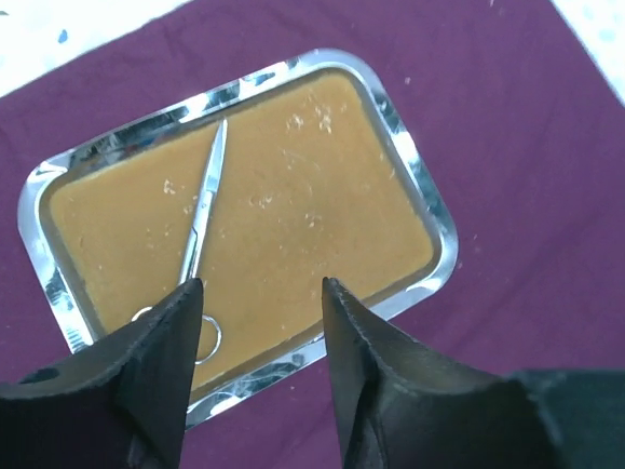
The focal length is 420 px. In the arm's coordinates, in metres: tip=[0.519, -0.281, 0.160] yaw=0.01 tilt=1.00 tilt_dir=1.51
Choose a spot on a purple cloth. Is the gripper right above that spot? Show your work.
Purple cloth: pixel (515, 122)
Where the gripper would land: (247, 280)
Error right in the picture ≈ 0.206 m
Error up in the picture ≈ 0.123 m
Picture right, in the arm's axes = (cos(yaw), sin(yaw)) = (cos(0.01), sin(0.01)) = (1.000, 0.010)
Picture up, in the arm's axes = (-sin(yaw), cos(yaw)) = (-0.010, 1.000)
Move = error right × picture right + error up × picture up = 0.206 × (1.000, 0.010) + 0.123 × (-0.010, 1.000) = (0.205, 0.125) m
New position = tip + move = (0.519, -0.281) + (0.205, 0.125) = (0.724, -0.156) m
Distance to move = √(0.205² + 0.125²) = 0.240 m
Lined up (within 0.02 m)? 0.240 ≥ 0.02, so no
